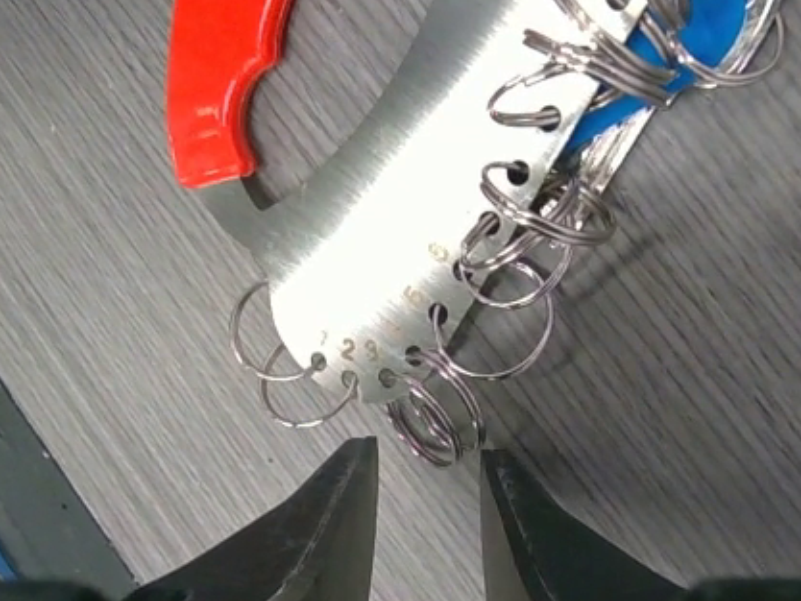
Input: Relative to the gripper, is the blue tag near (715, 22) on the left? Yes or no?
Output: No.
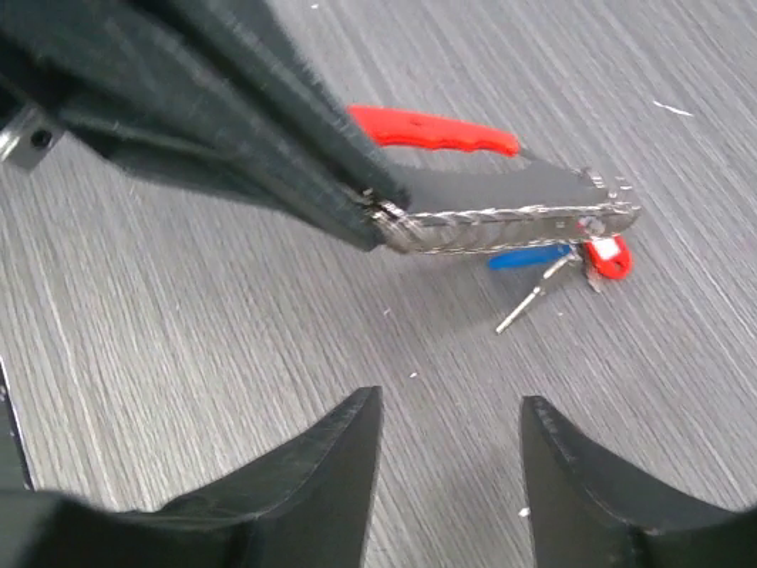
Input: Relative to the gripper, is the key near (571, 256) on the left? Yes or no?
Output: No.
